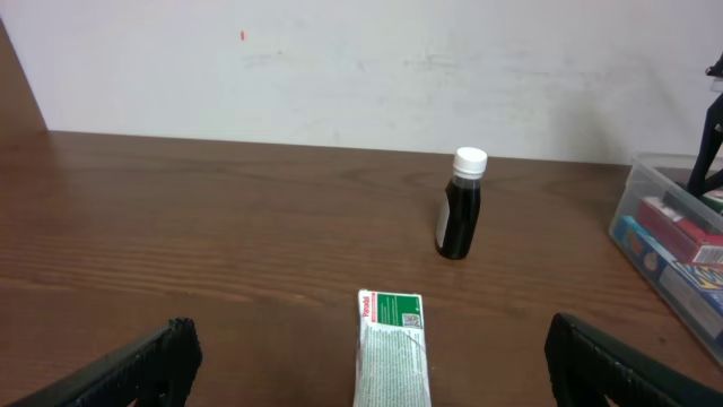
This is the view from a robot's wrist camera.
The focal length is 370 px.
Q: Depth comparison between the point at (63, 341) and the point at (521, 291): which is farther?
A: the point at (521, 291)
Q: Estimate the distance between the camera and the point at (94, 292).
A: Estimated at 32.5cm.
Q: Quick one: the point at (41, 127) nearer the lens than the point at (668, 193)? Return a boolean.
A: false
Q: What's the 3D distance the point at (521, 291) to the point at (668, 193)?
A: Close to 17.5cm.
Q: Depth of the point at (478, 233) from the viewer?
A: Depth: 43.2cm.
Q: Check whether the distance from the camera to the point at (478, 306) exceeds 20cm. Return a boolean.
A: true
